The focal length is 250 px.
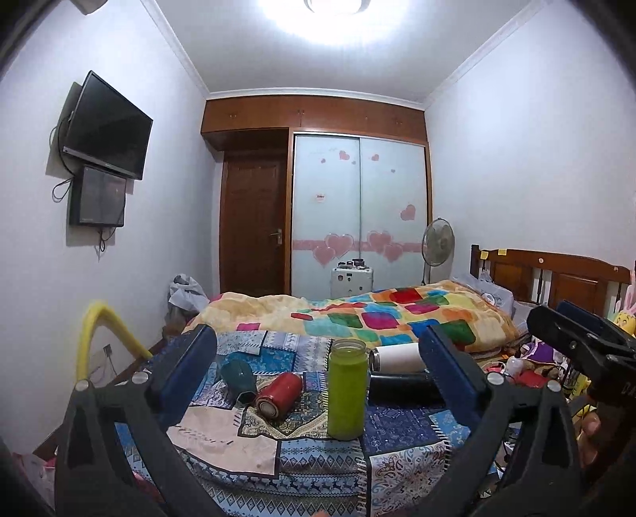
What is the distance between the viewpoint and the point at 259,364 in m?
0.722

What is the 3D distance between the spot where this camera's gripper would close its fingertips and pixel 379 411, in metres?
0.405

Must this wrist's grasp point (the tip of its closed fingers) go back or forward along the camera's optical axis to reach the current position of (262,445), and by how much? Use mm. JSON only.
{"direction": "forward", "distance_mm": 172}

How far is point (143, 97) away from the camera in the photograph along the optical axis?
1083mm

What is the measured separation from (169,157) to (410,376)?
2.191 meters

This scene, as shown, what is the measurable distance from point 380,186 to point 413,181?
1.302 ft

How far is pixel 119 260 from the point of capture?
3.720 ft

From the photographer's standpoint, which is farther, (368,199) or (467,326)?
(368,199)

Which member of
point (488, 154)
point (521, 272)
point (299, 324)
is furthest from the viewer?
point (488, 154)

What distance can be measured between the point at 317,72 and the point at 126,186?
1976mm

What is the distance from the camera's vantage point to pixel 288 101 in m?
2.263

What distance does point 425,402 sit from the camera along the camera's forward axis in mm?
419

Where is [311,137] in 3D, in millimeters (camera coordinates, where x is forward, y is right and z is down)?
(2359, -71, -1257)

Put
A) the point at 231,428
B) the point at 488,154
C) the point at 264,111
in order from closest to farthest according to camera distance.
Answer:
the point at 231,428, the point at 488,154, the point at 264,111

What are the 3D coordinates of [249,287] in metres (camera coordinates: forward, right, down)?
(3.028, -0.879, 0.399)

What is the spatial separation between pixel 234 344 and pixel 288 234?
5.571 feet

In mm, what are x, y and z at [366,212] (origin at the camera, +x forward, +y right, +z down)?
(2446, 488, -450)

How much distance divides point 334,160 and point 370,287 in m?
1.328

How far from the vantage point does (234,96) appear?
7.206ft

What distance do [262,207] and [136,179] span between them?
73.59 inches

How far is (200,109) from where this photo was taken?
2.082 m

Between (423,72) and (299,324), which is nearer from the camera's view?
(299,324)

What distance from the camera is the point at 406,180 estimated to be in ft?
8.004

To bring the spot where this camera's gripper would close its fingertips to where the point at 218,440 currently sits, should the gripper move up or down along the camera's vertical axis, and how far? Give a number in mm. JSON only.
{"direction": "down", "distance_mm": 274}

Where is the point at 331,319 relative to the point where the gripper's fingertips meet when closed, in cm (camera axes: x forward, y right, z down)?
(85.6, 5.4, 22.5)

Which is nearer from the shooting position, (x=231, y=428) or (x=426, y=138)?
(x=231, y=428)

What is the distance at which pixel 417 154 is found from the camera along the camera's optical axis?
2.425m
